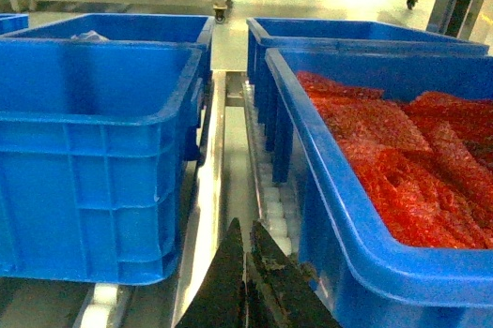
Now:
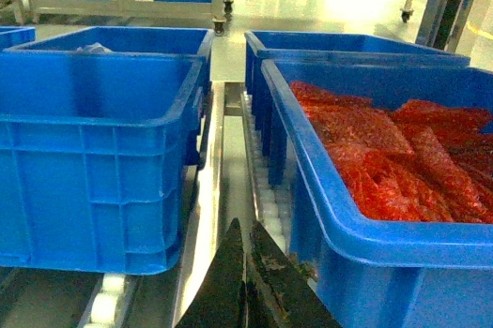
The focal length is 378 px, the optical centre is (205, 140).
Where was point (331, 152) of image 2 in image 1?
[343, 150]
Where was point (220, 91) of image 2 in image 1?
[221, 80]
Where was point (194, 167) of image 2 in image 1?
[194, 162]
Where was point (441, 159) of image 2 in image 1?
[462, 157]
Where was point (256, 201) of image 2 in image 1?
[260, 199]
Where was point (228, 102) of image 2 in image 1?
[230, 92]
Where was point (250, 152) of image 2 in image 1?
[252, 145]
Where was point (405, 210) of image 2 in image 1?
[431, 221]
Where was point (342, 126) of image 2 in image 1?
[352, 121]
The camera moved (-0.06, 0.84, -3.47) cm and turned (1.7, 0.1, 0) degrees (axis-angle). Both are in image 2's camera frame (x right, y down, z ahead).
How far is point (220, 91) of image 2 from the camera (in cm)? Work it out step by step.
In image 1: (221, 80)
Lens distortion: small
With the camera's turn undone = (221, 80) rotated by (-1.7, -0.1, 0) degrees = (220, 91)
Parallax in x = 220 − 220 = 0 px, too small to triangulate
Depth by eye ≈ 96.0 cm
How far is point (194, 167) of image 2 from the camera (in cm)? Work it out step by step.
In image 1: (194, 162)
Lens distortion: small
With the camera's turn undone = (194, 162) rotated by (-1.7, -0.1, 0) degrees = (193, 173)
Parallax in y = 173 − 167 = 6 px, too small to triangulate
Depth by eye ≈ 60.5 cm
